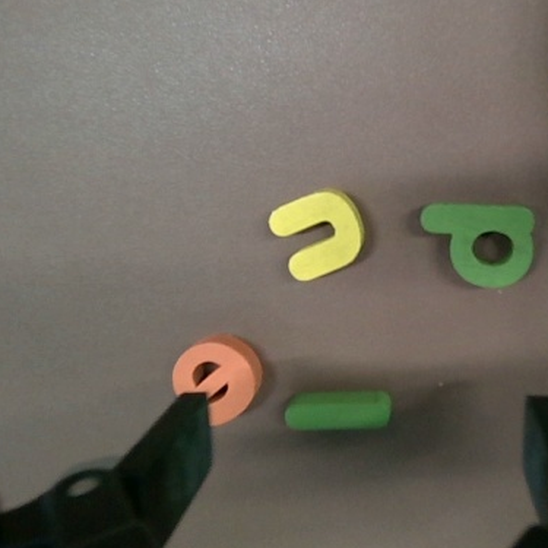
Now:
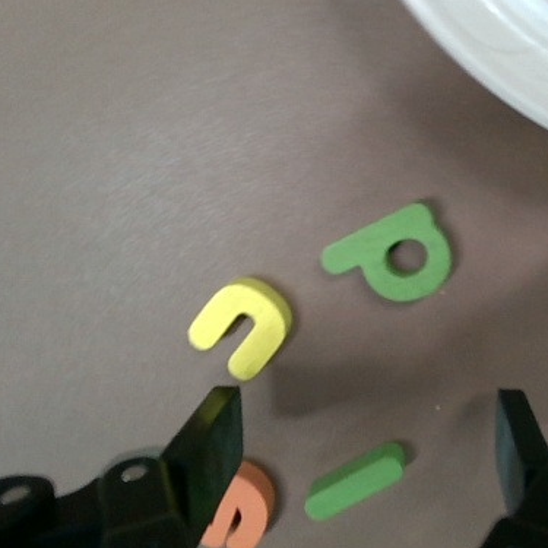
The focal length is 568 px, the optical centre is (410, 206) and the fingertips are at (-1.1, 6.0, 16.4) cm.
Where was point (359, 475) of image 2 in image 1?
[346, 407]
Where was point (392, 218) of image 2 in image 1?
[501, 210]
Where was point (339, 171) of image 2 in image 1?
[473, 146]
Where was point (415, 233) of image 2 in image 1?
[512, 232]
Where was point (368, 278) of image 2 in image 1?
[452, 248]
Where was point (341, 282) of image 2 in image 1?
[423, 239]
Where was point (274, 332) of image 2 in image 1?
[346, 252]
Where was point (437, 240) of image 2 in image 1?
[526, 247]
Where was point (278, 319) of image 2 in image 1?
[356, 243]
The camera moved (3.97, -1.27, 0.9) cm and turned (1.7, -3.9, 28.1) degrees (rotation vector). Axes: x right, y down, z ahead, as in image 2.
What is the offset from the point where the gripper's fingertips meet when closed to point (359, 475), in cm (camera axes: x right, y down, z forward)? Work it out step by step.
Same point in image 1: (346, 407)
Lens distortion: small
Without the rotation = (346, 407) rotated by (-1.7, 3.9, -28.1) degrees = (490, 423)
Parallax in x = 490 - 359 = 131 px
Pixels from centre = 490 - 410 = 80 px
Depth = (focal length * move right - pixels from centre * move ahead) / parallax = (568 * 3.97 - 80 * 0.9) / 131 = (2254.96 - 72) / 131 = 2182.96 / 131 = 16.7 cm
Right of the camera = (x - centre x) * depth / focal length = (359 - 410) * 16.7 / 568 = -1.5 cm
Down from the camera = (y - centre y) * depth / focal length = (475 - 206) * 16.7 / 568 = 7.9 cm
Offset = (right, down, depth) - fingertips = (-1.5, 7.9, 16.7) - (-1.1, 6.0, 16.4) = (-0.4, 1.9, 0.3) cm
Would closing now pinch that exact spot? no
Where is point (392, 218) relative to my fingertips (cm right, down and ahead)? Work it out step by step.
Same point in image 1: (501, 210)
Lens distortion: small
Without the rotation = (501, 210) rotated by (-1.7, 3.9, -28.1) degrees = (535, 173)
Parallax in x = 535 - 392 = 143 px
Pixels from centre = 535 - 410 = 125 px
Depth = (focal length * move right - pixels from centre * move ahead) / parallax = (568 * 3.97 - 125 * 0.9) / 143 = (2254.96 - 112.5) / 143 = 2142.46 / 143 = 15.0 cm
Right of the camera = (x - centre x) * depth / focal length = (392 - 410) * 15.0 / 568 = -0.5 cm
Down from the camera = (y - centre y) * depth / focal length = (218 - 206) * 15.0 / 568 = 0.3 cm
Offset = (right, down, depth) - fingertips = (-0.5, 0.3, 15.0) - (-1.1, 6.0, 16.4) = (0.6, -5.7, -1.4) cm
Would closing now pinch that exact spot? no
